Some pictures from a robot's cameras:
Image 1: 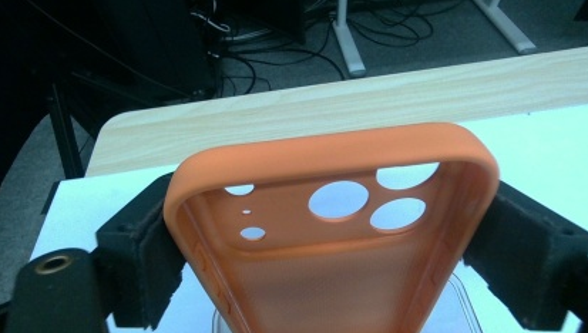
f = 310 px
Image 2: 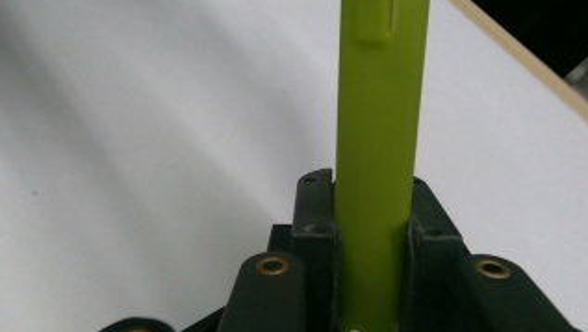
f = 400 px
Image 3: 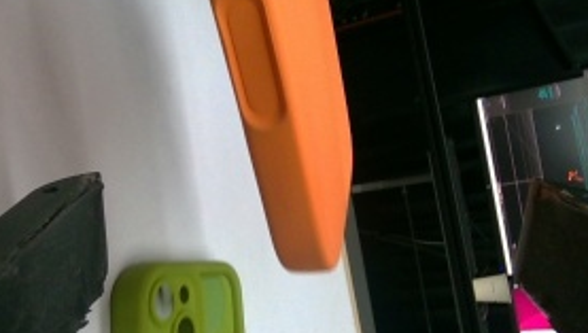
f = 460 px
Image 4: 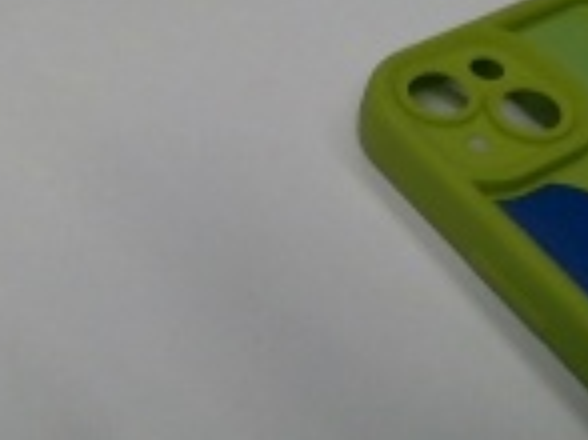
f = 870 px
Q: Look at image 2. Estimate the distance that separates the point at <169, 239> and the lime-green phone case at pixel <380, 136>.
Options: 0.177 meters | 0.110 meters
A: 0.110 meters
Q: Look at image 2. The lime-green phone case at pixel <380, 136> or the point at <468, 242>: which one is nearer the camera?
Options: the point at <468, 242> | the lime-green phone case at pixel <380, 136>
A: the lime-green phone case at pixel <380, 136>
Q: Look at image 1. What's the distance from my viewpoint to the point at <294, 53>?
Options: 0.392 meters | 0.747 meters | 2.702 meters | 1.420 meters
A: 1.420 meters
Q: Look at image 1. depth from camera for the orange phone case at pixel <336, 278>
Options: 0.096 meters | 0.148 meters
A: 0.096 meters
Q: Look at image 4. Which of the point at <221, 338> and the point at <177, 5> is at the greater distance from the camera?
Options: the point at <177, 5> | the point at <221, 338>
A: the point at <177, 5>
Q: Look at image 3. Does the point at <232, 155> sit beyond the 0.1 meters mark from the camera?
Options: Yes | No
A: Yes
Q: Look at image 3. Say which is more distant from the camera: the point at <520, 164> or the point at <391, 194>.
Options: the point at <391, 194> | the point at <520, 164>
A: the point at <391, 194>
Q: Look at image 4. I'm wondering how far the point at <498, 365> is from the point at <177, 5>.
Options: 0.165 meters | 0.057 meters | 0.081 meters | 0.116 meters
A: 0.116 meters
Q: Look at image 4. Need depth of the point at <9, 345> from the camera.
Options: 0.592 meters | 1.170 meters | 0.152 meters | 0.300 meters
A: 0.152 meters
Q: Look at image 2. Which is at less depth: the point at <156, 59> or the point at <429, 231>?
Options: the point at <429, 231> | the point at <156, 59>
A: the point at <429, 231>
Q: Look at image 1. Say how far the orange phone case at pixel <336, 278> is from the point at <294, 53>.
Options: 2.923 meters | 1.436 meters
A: 1.436 meters
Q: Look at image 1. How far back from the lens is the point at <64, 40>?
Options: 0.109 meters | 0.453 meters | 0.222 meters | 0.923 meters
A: 0.923 meters
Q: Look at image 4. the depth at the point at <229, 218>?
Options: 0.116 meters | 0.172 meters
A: 0.172 meters
